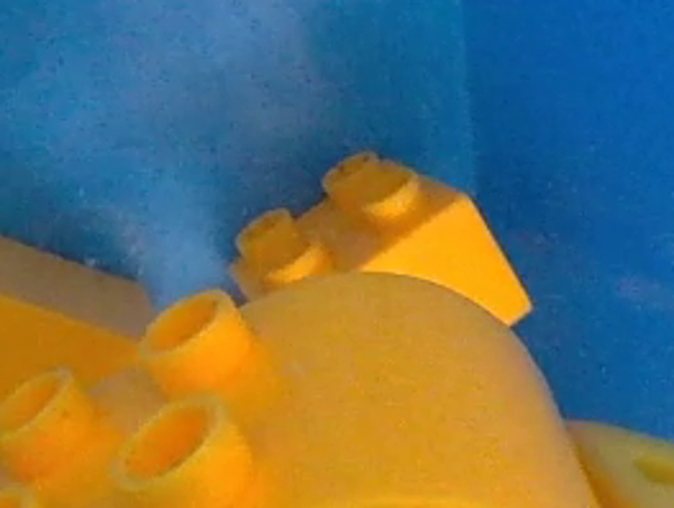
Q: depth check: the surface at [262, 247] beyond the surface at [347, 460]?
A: yep
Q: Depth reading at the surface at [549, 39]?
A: around 14.5 centimeters
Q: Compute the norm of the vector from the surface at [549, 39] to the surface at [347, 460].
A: around 9.3 centimeters
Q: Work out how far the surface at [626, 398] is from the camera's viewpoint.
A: around 15.3 centimeters
